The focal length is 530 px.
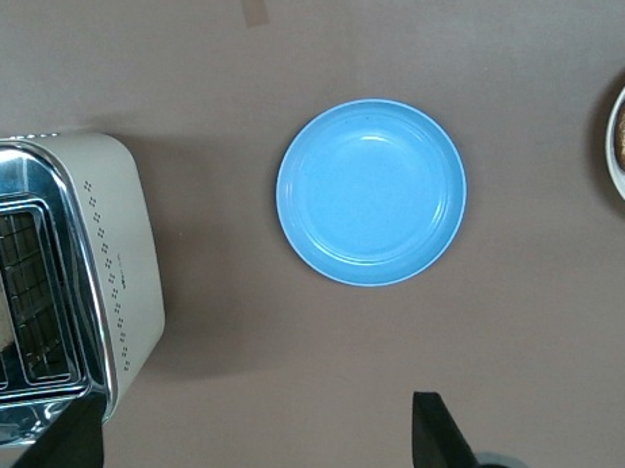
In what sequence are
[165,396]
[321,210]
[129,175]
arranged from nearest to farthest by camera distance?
[129,175], [321,210], [165,396]

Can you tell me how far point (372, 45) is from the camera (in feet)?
1.775

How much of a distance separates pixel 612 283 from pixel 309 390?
0.367 m

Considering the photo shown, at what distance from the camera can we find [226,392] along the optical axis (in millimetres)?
623

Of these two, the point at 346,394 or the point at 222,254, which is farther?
the point at 346,394

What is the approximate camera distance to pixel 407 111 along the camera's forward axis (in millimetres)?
537

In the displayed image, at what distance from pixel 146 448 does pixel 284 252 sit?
0.296 metres

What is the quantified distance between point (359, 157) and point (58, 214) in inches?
11.91

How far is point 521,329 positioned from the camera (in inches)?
24.24

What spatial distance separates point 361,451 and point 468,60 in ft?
1.530

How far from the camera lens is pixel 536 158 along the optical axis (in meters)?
0.573

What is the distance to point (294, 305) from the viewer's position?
1.971 ft

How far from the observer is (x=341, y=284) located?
0.597 metres

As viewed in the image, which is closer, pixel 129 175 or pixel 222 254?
pixel 129 175

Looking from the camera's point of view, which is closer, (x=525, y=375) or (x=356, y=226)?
(x=356, y=226)

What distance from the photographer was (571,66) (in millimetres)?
553

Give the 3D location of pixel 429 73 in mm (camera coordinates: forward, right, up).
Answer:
(549, 123, 170)

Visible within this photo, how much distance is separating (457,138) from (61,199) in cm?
39.7

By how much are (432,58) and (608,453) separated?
0.516 meters

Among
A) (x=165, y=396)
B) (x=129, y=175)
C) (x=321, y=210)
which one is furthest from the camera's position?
(x=165, y=396)

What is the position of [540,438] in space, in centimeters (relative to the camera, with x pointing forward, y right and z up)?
(64.8, 27.3, -24.5)

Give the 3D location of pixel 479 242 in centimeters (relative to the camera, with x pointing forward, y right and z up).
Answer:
(59.2, 18.6, -0.9)

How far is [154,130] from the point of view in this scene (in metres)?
0.553
